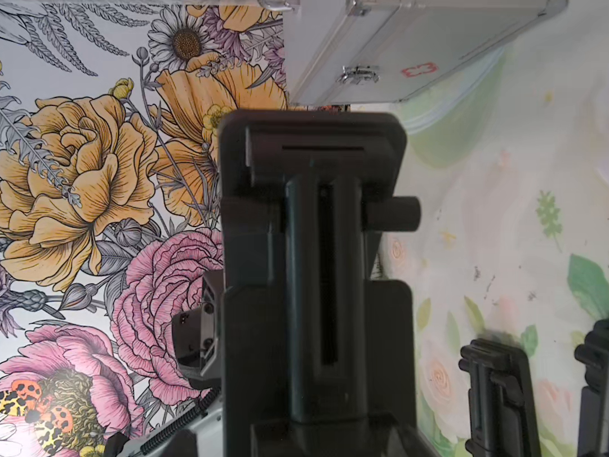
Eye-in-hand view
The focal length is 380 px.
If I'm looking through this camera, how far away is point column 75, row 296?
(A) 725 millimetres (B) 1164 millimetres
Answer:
(A) 725 millimetres
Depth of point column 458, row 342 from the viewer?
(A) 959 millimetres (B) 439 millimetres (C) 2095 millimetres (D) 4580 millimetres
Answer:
(B) 439 millimetres
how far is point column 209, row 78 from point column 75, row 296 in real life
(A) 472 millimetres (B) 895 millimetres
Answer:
(A) 472 millimetres
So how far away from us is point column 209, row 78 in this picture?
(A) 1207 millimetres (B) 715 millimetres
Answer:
(B) 715 millimetres
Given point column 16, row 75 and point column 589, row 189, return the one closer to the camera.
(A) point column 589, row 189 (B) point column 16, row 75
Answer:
(A) point column 589, row 189
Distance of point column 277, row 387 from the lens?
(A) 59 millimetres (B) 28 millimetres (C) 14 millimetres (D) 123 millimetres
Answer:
(D) 123 millimetres
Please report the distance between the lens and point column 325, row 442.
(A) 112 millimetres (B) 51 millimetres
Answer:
(A) 112 millimetres
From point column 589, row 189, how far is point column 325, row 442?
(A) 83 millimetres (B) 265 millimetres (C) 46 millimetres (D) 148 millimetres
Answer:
(B) 265 millimetres
